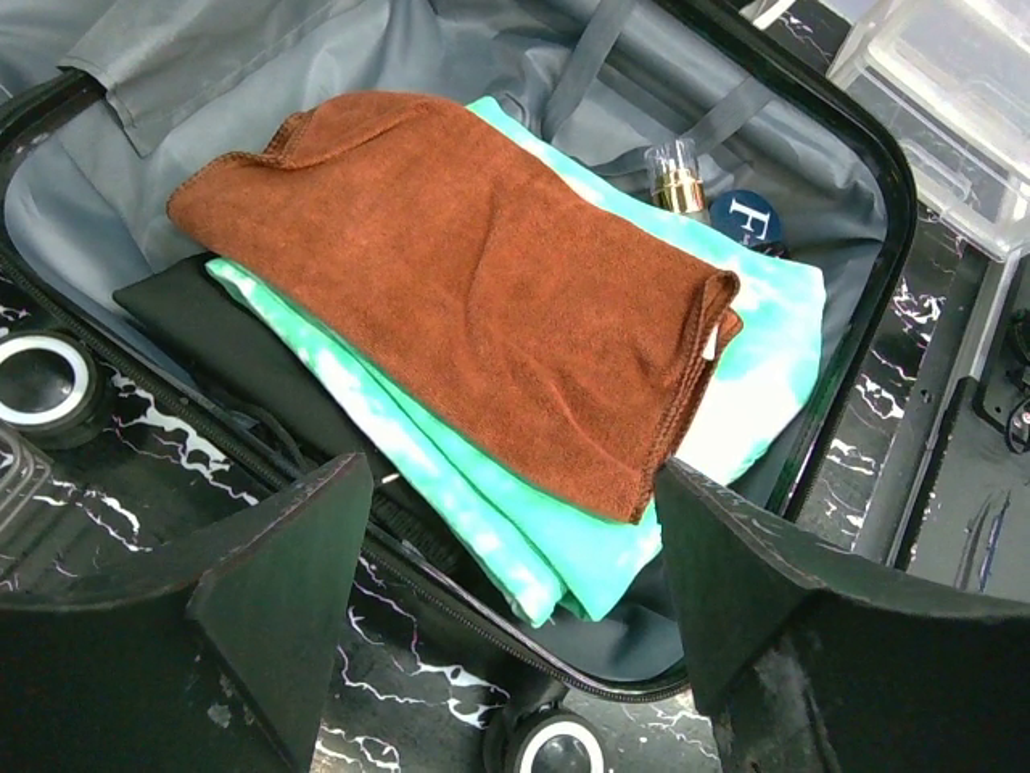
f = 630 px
In a depth visualization where nearer surfaces are drawn brighter, which would appear darker, the wheel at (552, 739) or the luggage? the luggage
Would the wheel need a longer hook than the luggage to pull it in to the camera? no
Suppose the image is rotated 180 degrees. Which of the luggage or the wheel would end up nearer the bottom edge? the luggage
